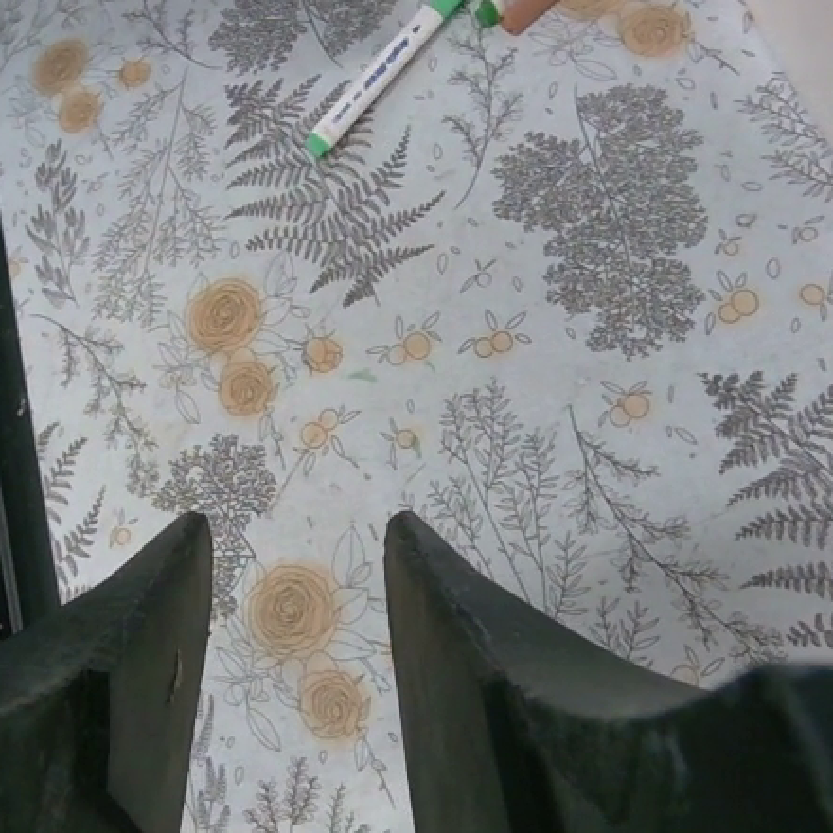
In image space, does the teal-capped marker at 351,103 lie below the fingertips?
no
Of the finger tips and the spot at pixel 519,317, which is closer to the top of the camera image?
the spot at pixel 519,317
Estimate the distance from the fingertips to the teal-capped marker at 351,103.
32.2 centimetres
